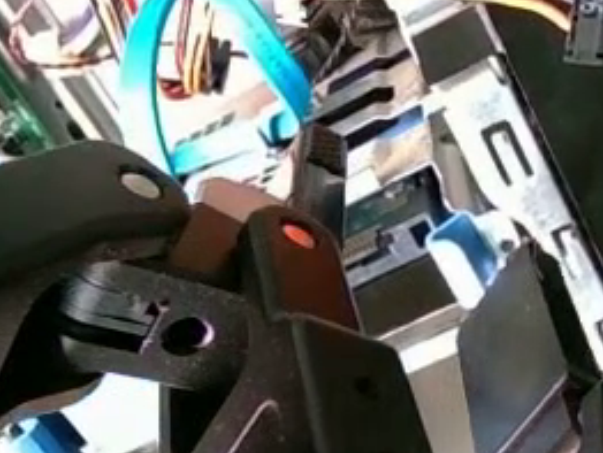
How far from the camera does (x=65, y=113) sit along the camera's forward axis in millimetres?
336

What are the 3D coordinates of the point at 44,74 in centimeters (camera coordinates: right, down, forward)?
(-8.9, -5.2, 32.8)

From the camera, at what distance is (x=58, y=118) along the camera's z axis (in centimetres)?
33.7

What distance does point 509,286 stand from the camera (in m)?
0.150

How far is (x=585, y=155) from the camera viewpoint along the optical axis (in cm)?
15.4

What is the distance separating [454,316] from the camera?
0.633ft

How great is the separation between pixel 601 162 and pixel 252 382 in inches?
3.34

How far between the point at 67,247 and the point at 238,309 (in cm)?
2.4

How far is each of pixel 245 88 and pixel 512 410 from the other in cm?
20.5

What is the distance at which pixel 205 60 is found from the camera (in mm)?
260

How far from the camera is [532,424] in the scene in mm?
126

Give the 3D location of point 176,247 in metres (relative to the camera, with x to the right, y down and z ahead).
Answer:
(-0.015, 0.003, 0.112)

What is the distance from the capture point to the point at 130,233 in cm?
10.4

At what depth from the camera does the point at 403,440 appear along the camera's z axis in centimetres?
8.4

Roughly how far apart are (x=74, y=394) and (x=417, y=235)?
0.096m

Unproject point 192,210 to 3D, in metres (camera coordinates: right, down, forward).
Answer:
(-0.014, -0.002, 0.117)

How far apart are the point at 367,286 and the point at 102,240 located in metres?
0.098
